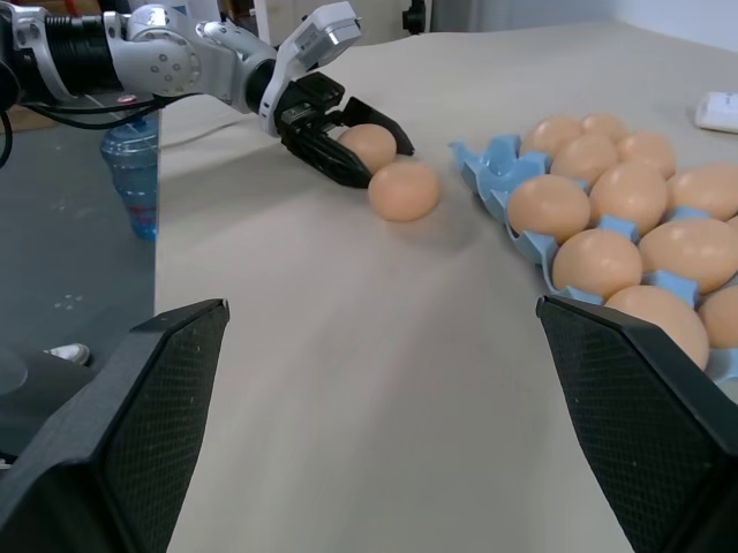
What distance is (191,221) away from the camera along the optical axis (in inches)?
13.13

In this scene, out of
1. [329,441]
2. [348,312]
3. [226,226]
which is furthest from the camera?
[226,226]

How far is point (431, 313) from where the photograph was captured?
25.6 cm

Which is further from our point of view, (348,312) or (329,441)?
(348,312)

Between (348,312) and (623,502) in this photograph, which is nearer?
(623,502)

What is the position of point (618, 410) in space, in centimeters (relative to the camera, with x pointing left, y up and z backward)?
(-4.2, -2.2, -7.3)

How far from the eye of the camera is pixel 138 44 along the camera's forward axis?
336mm

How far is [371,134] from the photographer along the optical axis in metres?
0.36

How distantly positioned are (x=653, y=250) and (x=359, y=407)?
0.18 meters

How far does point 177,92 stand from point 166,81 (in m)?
0.01

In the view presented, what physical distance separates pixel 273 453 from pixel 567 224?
19.8 centimetres

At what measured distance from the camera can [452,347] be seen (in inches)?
9.35

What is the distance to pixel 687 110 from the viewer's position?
50.1 cm

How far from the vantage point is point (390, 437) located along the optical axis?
0.20 m

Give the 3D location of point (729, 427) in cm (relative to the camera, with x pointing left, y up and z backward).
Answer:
(-4.7, -1.9, -5.7)

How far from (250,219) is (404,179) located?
0.12m

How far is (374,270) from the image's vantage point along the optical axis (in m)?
0.29

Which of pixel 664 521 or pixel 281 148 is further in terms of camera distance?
pixel 281 148

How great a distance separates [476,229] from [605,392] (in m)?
0.25

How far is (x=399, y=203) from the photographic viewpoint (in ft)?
1.02

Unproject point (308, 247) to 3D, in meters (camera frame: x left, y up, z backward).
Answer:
(0.035, 0.018, -0.307)

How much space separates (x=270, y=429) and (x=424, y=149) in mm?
307

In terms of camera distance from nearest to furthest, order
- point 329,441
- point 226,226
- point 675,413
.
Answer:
point 675,413 → point 329,441 → point 226,226
